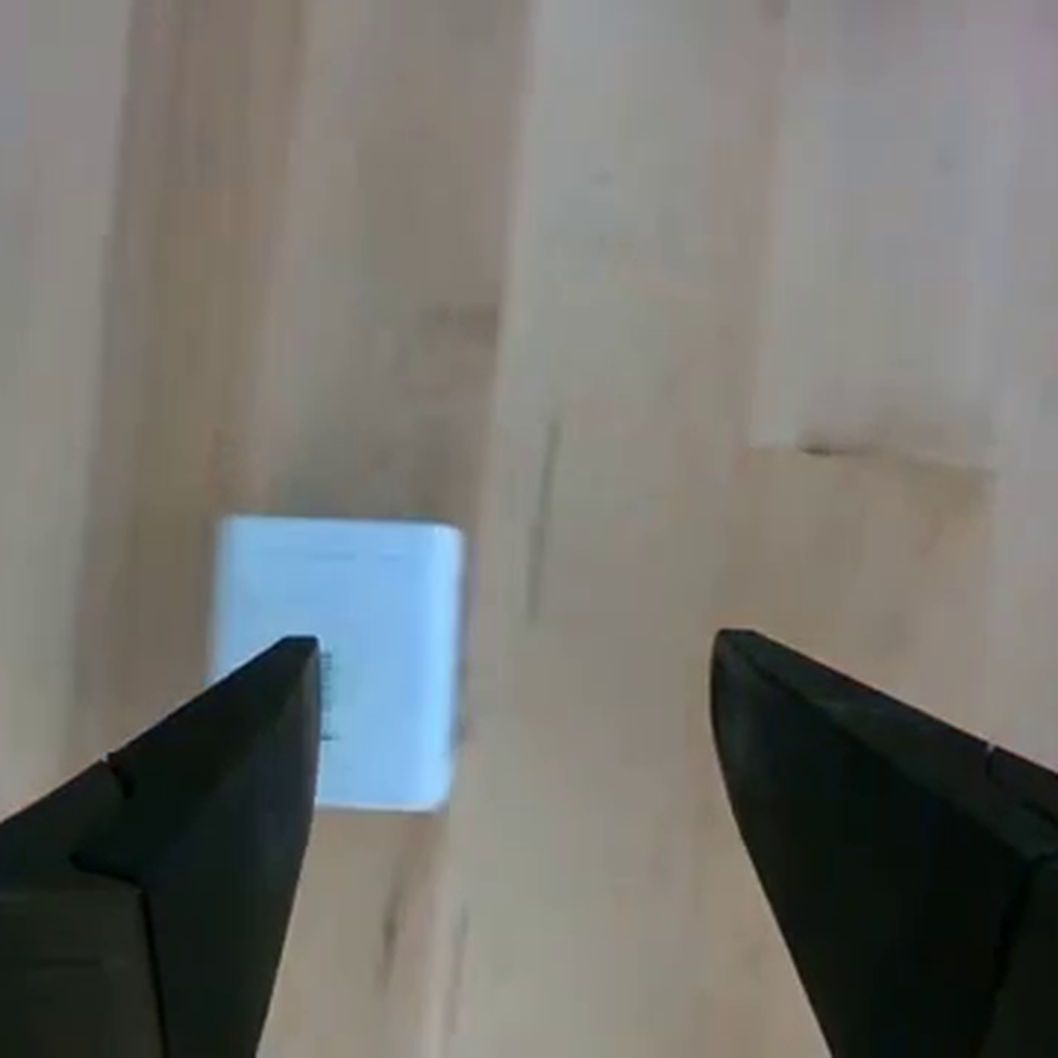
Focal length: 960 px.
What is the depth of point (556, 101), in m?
0.174
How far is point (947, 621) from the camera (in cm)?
16.6
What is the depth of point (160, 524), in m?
0.176
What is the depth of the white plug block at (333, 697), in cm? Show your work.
Physical size ≈ 4.3 cm
Endpoints: (330, 805), (340, 520)
Apparent size = √((340 - 330)² + (805 - 520)²) = 285 px
Distance from the camera = focal length · physical size / apparent size = 960 · 4.3 / 285 = 14.5 cm
